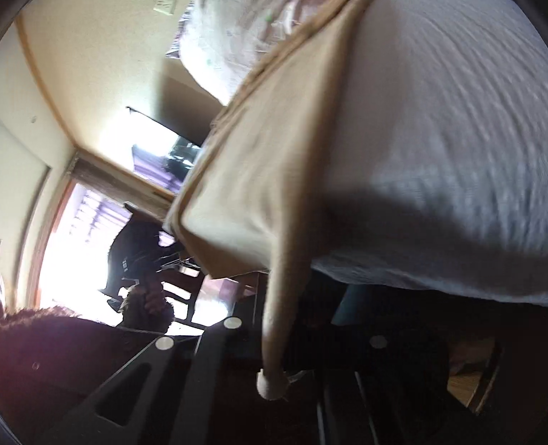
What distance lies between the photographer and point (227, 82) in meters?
0.522

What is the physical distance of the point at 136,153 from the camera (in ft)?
4.428

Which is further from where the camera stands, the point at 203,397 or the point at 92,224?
the point at 92,224

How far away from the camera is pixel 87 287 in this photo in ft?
7.331

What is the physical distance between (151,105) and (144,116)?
0.074 metres

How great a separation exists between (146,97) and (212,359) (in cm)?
129.9

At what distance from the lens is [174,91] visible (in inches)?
33.77

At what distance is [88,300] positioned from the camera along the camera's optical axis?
2.192m

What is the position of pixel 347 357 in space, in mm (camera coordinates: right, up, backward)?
(25, -46, -62)

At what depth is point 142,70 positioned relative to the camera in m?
0.719

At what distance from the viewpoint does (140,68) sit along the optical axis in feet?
2.311

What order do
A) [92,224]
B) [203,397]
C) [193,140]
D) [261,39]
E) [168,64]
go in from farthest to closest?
[92,224], [193,140], [168,64], [261,39], [203,397]

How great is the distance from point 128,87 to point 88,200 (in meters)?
2.600

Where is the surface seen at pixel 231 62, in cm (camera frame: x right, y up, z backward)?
(-10.8, 41.6, -45.3)

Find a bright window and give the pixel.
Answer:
(82,257)

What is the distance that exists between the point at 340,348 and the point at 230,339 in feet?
0.135

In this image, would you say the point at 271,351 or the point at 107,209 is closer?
the point at 271,351

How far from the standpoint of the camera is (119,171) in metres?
2.544
